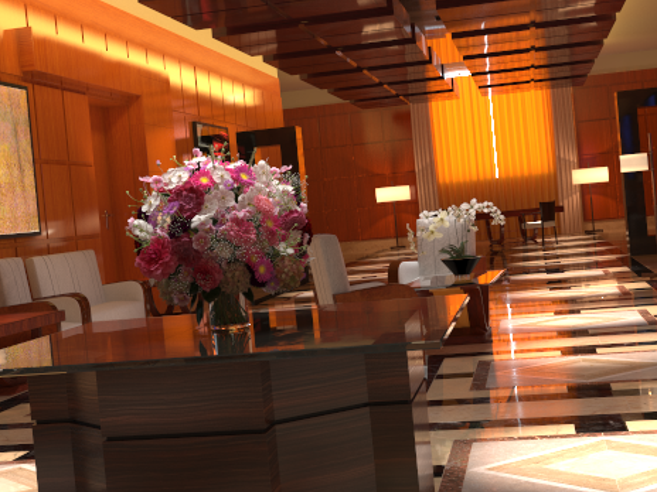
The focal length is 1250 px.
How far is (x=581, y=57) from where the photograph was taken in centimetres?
2142

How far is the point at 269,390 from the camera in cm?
385

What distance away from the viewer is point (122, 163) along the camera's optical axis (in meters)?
15.4

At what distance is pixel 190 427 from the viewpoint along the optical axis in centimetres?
379

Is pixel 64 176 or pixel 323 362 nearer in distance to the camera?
pixel 323 362

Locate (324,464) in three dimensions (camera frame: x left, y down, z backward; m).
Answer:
(0.01, 0.69, -4.00)

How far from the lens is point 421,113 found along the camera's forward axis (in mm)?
31076

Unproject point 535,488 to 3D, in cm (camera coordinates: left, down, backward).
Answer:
(-79, 93, -486)

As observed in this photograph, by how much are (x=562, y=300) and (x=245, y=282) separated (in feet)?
29.3

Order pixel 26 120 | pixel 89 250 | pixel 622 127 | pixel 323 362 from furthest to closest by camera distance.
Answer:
pixel 622 127
pixel 89 250
pixel 26 120
pixel 323 362

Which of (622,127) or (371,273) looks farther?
(371,273)

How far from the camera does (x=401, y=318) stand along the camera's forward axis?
4.26 metres

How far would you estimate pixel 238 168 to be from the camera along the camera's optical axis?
13.9 feet

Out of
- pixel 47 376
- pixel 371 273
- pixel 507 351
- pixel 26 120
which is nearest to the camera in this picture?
pixel 47 376

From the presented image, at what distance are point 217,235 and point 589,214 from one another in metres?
27.3

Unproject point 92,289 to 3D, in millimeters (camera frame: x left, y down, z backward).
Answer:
(2358, 432, -12427)

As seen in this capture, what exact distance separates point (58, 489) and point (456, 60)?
2467cm

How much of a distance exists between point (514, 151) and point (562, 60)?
365 inches

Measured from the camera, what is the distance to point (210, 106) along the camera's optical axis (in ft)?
63.5

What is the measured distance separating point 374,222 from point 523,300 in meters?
18.4

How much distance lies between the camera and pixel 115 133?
15.4 metres

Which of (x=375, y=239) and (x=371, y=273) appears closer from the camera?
(x=371, y=273)

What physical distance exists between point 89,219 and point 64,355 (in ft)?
32.1
